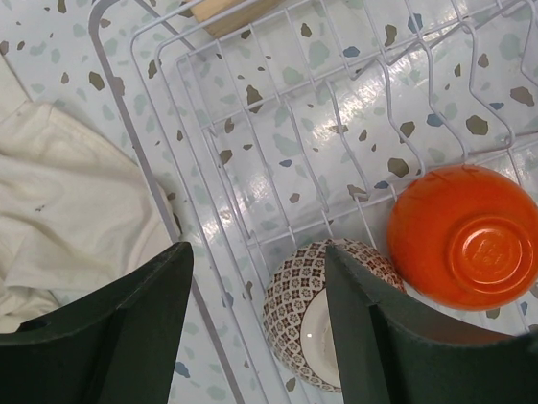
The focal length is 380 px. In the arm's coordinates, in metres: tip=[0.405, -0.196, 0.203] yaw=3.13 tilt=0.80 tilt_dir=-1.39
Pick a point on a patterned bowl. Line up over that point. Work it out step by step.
Patterned bowl: at (296, 320)
Going straight down, the gripper lands at: (309, 204)
Gap right in the image ≈ 0.003 m
Gap up in the image ≈ -0.069 m
Image right, in the arm's axes = (cos(yaw), sin(yaw)) = (cos(3.13), sin(3.13)) = (-1.000, 0.012)
Image up, in the arm's axes = (-sin(yaw), cos(yaw)) = (-0.012, -1.000)
Move = gap right × image right + gap up × image up = 0.003 × (-1.000, 0.012) + (-0.069) × (-0.012, -1.000) = (-0.002, 0.069) m
Target = tip + move = (0.405, -0.196) + (-0.002, 0.069) = (0.403, -0.127) m
Length of the move = √((-0.002)² + 0.069²) = 0.069 m
Lined up before the move (within 0.02 m)? 0.069 ≥ 0.02, so no
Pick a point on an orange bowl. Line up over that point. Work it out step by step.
Orange bowl: at (467, 233)
Going straight down, the gripper lands at: (309, 204)
Gap right in the image ≈ 0.110 m
Gap up in the image ≈ -0.009 m
Image right, in the arm's axes = (cos(yaw), sin(yaw)) = (cos(3.13), sin(3.13)) = (-1.000, 0.012)
Image up, in the arm's axes = (-sin(yaw), cos(yaw)) = (-0.012, -1.000)
Move = gap right × image right + gap up × image up = 0.110 × (-1.000, 0.012) + (-0.009) × (-0.012, -1.000) = (-0.110, 0.010) m
Target = tip + move = (0.405, -0.196) + (-0.110, 0.010) = (0.295, -0.186) m
Length of the move = √((-0.110)² + 0.010²) = 0.110 m
Lined up before the move (within 0.02 m)? 0.110 ≥ 0.02, so no
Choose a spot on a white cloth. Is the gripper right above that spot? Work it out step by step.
White cloth: at (62, 217)
Going straight down, the gripper lands at: (309, 204)
Gap right in the image ≈ -0.215 m
Gap up in the image ≈ -0.011 m
Image right, in the arm's axes = (cos(yaw), sin(yaw)) = (cos(3.13), sin(3.13)) = (-1.000, 0.012)
Image up, in the arm's axes = (-sin(yaw), cos(yaw)) = (-0.012, -1.000)
Move = gap right × image right + gap up × image up = -0.215 × (-1.000, 0.012) + (-0.011) × (-0.012, -1.000) = (0.215, 0.008) m
Target = tip + move = (0.405, -0.196) + (0.215, 0.008) = (0.620, -0.188) m
Length of the move = √(0.215² + 0.008²) = 0.215 m
Lined up (within 0.02 m)? 0.215 ≥ 0.02, so no
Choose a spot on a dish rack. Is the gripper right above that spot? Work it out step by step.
Dish rack: at (405, 66)
Going straight down, the gripper lands at: (309, 204)
Gap right in the image ≈ 0.081 m
Gap up in the image ≈ 0.117 m
Image right, in the arm's axes = (cos(yaw), sin(yaw)) = (cos(3.13), sin(3.13)) = (-1.000, 0.012)
Image up, in the arm's axes = (-sin(yaw), cos(yaw)) = (-0.012, -1.000)
Move = gap right × image right + gap up × image up = 0.081 × (-1.000, 0.012) + 0.117 × (-0.012, -1.000) = (-0.082, -0.116) m
Target = tip + move = (0.405, -0.196) + (-0.082, -0.116) = (0.323, -0.312) m
Length of the move = √((-0.082)² + (-0.116)²) = 0.142 m
Lined up (within 0.02 m)? 0.142 ≥ 0.02, so no
